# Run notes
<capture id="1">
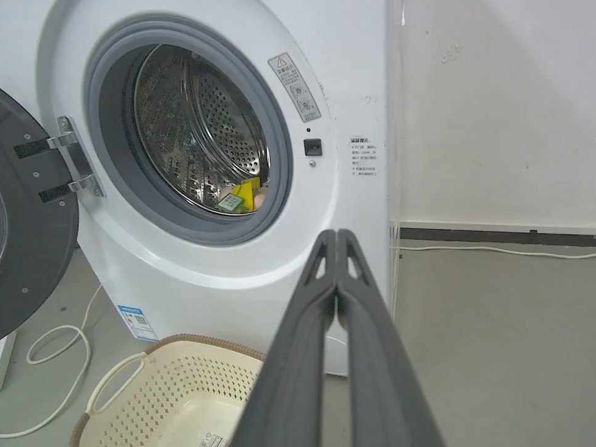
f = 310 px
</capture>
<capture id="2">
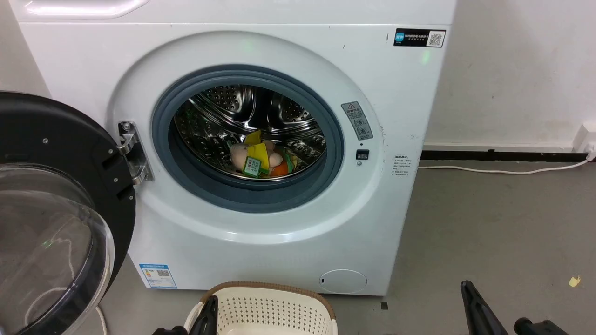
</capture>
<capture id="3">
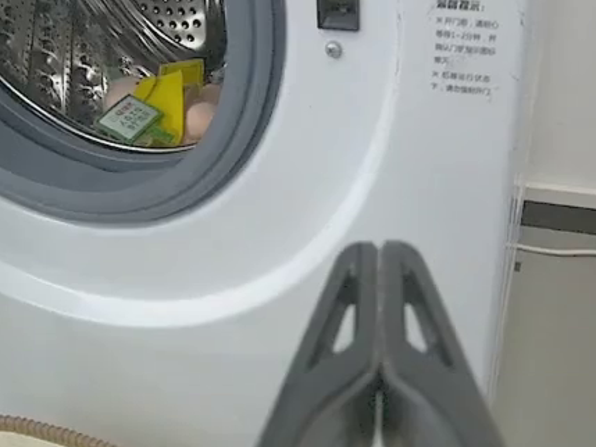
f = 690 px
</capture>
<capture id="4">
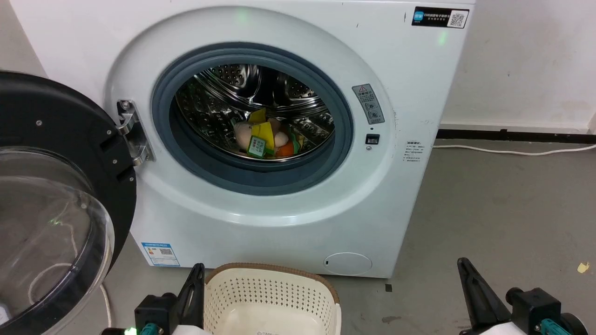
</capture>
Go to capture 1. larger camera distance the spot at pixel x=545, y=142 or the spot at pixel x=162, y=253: the spot at pixel x=545, y=142
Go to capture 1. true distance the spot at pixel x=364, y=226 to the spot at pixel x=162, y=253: 40.4 cm
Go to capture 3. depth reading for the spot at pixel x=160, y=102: 61.7 cm
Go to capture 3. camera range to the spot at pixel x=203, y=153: 43.3 cm
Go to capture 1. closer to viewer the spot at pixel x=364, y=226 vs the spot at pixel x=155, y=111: the spot at pixel x=364, y=226
